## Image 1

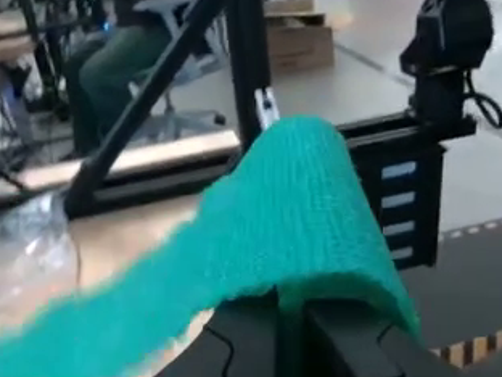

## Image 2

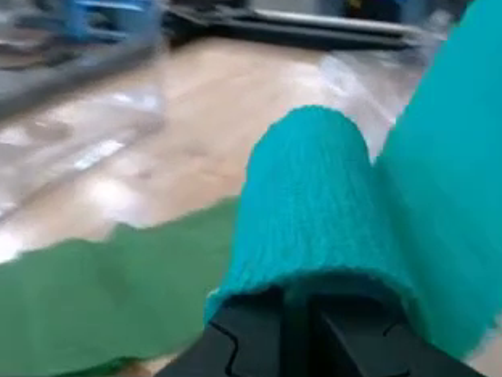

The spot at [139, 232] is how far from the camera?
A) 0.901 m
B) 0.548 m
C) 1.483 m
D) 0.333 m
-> D
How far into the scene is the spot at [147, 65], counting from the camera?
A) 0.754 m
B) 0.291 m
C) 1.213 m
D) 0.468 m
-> D
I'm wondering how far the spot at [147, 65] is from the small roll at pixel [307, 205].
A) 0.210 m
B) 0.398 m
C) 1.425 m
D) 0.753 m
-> B
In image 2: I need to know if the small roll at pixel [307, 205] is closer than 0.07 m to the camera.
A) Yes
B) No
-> B
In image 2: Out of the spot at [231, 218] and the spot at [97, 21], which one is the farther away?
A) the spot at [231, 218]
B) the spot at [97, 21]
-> B
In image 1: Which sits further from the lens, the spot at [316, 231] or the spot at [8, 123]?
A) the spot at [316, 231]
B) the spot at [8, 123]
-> B
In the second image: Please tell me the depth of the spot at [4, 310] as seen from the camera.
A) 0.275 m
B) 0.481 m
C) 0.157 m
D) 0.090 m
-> A
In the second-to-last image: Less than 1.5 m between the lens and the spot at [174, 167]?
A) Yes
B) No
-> A
